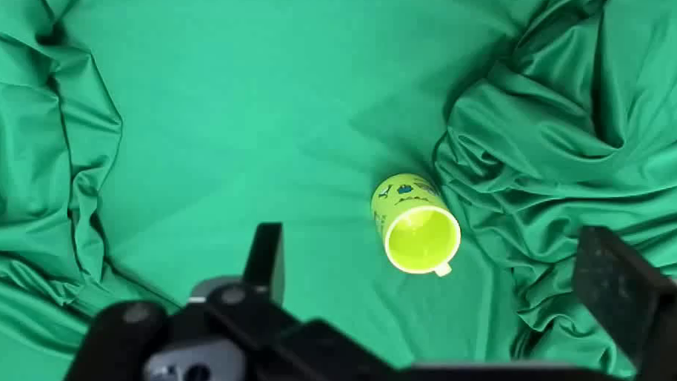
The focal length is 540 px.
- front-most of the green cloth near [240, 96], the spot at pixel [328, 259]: The green cloth near [240, 96]
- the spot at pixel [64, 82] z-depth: 22.6 inches
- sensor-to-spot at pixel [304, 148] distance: 25.3 inches
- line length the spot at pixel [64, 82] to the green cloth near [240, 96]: 7.3 inches
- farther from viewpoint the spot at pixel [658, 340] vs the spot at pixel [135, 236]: The spot at pixel [135, 236]
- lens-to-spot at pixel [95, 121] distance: 23.4 inches
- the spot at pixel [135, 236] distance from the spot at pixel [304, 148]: 9.2 inches
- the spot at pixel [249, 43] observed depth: 23.0 inches
